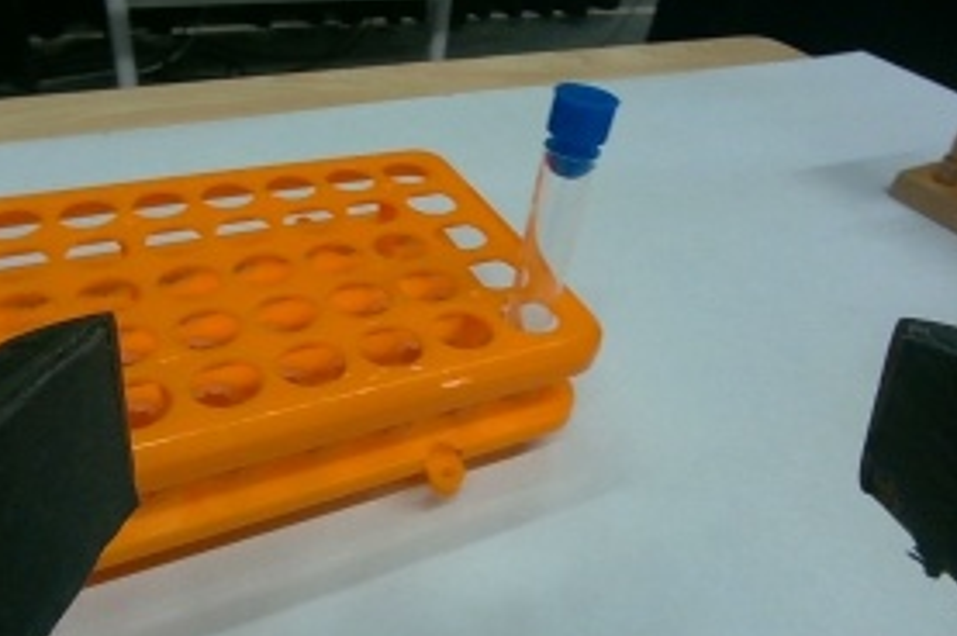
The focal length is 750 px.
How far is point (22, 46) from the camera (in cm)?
145.7
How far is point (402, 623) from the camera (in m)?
0.195
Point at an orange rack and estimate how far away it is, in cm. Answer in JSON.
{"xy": [336, 375], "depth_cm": 19.9}
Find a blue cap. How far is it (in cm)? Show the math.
Location: (585, 105)
Endpoints: (573, 153), (589, 89)
Span in pixels = √((589 - 573)² + (153 - 89)²) = 66 px
True span ≈ 1.6 cm
Distance = focal length · true span / span in pixels = 750 · 1.6 / 66 = 18.2 cm
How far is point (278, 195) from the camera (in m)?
0.279
